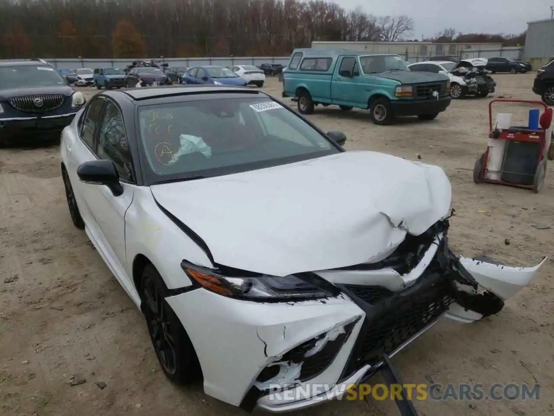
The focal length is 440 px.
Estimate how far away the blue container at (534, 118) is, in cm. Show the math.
Endpoints: (534, 108), (533, 129)
Physical size ≈ 27.9 cm
Size in the image = √((534 − 533)² + (129 − 108)²) = 21 px
Distance from the camera = focal length × physical size / size in the image = 440 × 27.9 / 21 = 584.6 cm
